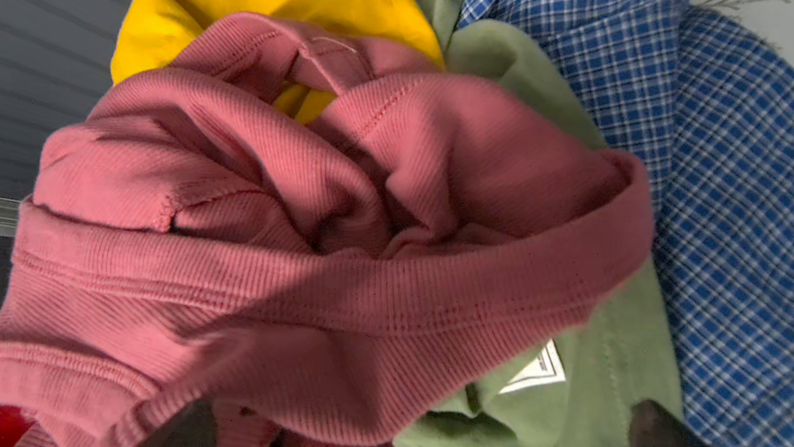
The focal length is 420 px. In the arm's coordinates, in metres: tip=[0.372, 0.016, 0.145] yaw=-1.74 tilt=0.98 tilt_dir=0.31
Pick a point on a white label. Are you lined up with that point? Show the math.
White label: at (541, 373)
Spot straight below the gripper: (558, 390)
Gap right in the image ≈ -0.007 m
Gap up in the image ≈ 0.007 m
Image right, in the arm's axes = (cos(yaw), sin(yaw)) = (cos(-1.74), sin(-1.74)) = (-0.168, -0.986)
Image up, in the arm's axes = (-sin(yaw), cos(yaw)) = (0.986, -0.168)
Move = gap right · image right + gap up · image up = -0.007 · (-0.168, -0.986) + 0.007 · (0.986, -0.168) = (0.008, 0.006) m
Goal = tip + move = (0.372, 0.016) + (0.008, 0.006) = (0.380, 0.022) m
Length of the move = √(0.008² + 0.006²) = 0.010 m
Lined up (within 0.02 m)? 0.010 < 0.02, so yes
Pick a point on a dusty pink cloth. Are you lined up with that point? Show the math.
Dusty pink cloth: at (307, 275)
Spot straight below the gripper: (558, 390)
Gap right in the image ≈ -0.037 m
Gap up in the image ≈ 0.034 m
Image right, in the arm's axes = (cos(yaw), sin(yaw)) = (cos(-1.74), sin(-1.74)) = (-0.168, -0.986)
Image up, in the arm's axes = (-sin(yaw), cos(yaw)) = (0.986, -0.168)
Move = gap right · image right + gap up · image up = -0.037 · (-0.168, -0.986) + 0.034 · (0.986, -0.168) = (0.040, 0.031) m
Goal = tip + move = (0.372, 0.016) + (0.040, 0.031) = (0.412, 0.047) m
Length of the move = √(0.040² + 0.031²) = 0.051 m
Lined up (within 0.02 m)? 0.051 ≥ 0.02, so no
